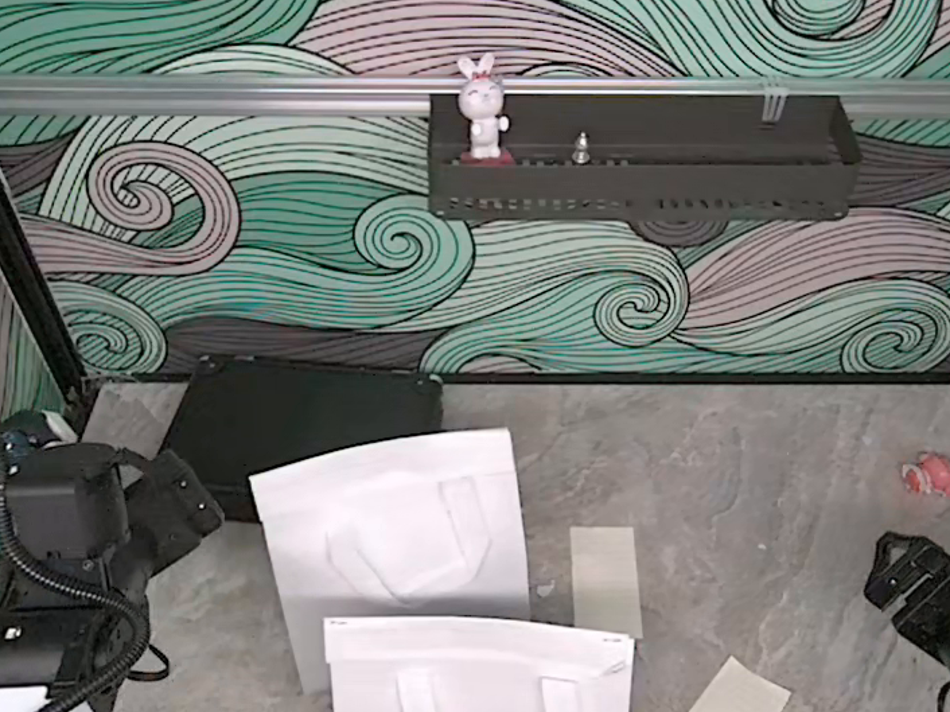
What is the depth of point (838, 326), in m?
1.232
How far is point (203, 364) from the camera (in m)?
1.171
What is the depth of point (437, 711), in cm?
75.2
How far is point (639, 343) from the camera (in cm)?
124.2
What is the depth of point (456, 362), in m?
1.260
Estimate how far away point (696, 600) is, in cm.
103.3
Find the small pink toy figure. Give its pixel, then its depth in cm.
(930, 474), 110.7 cm
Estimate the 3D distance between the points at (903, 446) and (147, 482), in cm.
88.0
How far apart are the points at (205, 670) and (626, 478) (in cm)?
50.9
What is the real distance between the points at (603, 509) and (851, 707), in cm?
33.1
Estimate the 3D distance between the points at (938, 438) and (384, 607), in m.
0.724
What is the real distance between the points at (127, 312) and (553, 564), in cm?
61.4
